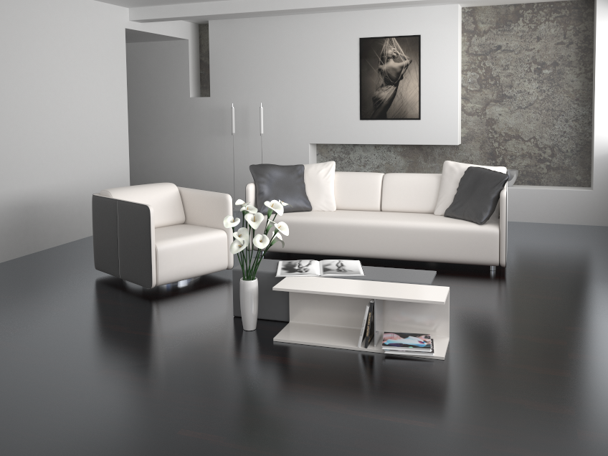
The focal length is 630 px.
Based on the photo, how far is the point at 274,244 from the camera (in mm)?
5640

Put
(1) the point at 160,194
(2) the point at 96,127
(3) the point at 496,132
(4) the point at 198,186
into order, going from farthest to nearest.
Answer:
(4) the point at 198,186 → (3) the point at 496,132 → (2) the point at 96,127 → (1) the point at 160,194

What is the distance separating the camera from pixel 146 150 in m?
8.82

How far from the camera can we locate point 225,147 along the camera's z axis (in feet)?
27.5

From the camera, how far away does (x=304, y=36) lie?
25.3 feet

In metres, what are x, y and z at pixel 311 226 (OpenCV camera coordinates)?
(0.07, -0.01, 5.50)

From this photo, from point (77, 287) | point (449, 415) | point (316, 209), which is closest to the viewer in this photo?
point (449, 415)

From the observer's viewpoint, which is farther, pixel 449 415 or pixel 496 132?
pixel 496 132

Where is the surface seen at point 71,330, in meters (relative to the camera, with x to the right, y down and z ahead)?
(-1.43, 0.62, 3.98)

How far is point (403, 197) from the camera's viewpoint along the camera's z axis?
5.80 meters

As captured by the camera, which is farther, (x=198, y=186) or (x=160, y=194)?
(x=198, y=186)

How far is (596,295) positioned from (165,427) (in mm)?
3186

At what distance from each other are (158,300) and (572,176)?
16.4ft

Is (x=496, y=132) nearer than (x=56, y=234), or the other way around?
(x=56, y=234)

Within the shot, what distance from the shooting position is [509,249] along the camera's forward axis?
594 centimetres

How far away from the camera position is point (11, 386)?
3222 millimetres

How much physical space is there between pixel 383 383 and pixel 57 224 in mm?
4251

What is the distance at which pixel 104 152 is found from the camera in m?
6.85

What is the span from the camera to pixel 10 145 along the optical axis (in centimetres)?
562

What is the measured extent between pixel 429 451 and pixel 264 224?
3275 mm

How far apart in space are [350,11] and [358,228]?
335cm

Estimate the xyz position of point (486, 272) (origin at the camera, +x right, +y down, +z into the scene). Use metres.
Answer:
(1.47, 0.35, 5.17)

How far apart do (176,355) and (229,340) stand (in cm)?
34
